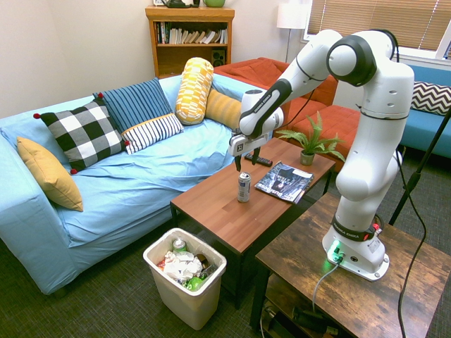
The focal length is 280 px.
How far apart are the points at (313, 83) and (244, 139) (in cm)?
37.7
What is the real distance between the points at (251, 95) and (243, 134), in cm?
15.6
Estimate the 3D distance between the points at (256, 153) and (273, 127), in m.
0.235
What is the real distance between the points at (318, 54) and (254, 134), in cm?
31.9
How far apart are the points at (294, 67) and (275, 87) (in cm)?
7.6
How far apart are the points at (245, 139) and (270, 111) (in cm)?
25.5
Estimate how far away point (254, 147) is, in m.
1.185
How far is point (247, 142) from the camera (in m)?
1.148
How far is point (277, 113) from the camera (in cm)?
100.4
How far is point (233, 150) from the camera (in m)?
1.114
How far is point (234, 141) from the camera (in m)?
1.103
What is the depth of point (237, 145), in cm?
111.4
